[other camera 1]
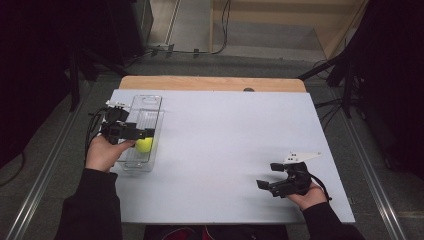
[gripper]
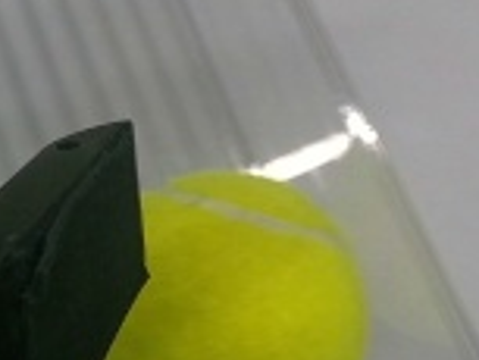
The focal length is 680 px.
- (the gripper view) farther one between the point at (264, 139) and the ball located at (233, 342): point at (264, 139)
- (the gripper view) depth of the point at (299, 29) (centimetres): 23.4
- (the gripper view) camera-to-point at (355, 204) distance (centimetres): 21.6
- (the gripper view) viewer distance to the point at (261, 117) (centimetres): 22.2
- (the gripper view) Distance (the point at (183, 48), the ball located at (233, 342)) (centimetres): 11.9
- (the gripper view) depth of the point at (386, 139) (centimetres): 22.4
